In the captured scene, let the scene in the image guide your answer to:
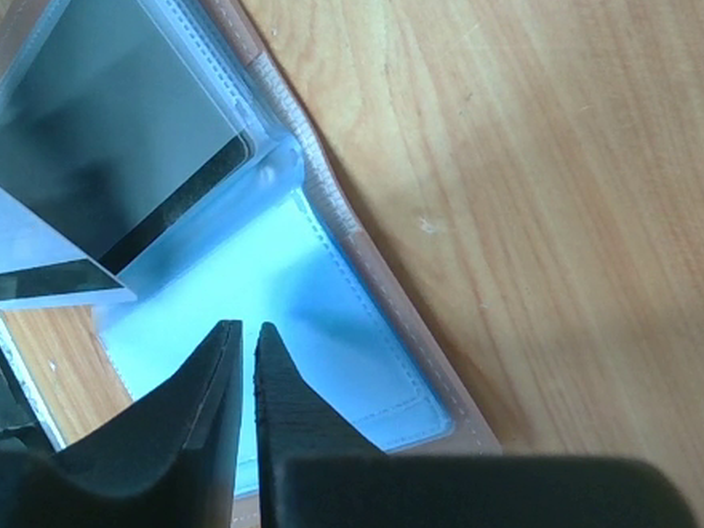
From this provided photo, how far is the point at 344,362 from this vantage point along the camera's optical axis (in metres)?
0.155

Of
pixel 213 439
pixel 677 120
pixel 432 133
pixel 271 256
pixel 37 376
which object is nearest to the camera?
pixel 213 439

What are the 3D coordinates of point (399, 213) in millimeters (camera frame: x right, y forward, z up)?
(9, 146, 11)

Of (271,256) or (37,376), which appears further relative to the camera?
(37,376)

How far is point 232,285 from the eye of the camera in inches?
6.47

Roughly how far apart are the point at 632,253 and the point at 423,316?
0.045 m

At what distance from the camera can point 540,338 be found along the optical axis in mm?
140

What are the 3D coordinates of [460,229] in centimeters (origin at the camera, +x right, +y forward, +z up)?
(2.1, 14.0, 0.7)

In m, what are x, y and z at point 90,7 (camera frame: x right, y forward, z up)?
(-0.059, 0.147, 0.058)

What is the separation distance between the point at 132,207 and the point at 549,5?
0.105 m

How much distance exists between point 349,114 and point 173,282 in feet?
0.215

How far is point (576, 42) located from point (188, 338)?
116 mm

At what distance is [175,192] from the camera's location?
6.28 inches

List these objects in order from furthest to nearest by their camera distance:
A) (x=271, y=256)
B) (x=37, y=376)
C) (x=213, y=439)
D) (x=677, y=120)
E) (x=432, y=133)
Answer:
(x=37, y=376)
(x=271, y=256)
(x=432, y=133)
(x=677, y=120)
(x=213, y=439)

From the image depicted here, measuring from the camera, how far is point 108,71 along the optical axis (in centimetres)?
15.3

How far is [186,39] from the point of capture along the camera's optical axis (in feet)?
0.463

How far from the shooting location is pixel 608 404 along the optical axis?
13.8 centimetres

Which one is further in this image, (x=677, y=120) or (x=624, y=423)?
(x=624, y=423)

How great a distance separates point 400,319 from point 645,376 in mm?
47

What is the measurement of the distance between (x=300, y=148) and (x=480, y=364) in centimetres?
6.0

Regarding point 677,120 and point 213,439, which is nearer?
point 213,439

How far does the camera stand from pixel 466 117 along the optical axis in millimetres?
131

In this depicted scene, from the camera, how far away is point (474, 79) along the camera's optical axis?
12.7 centimetres
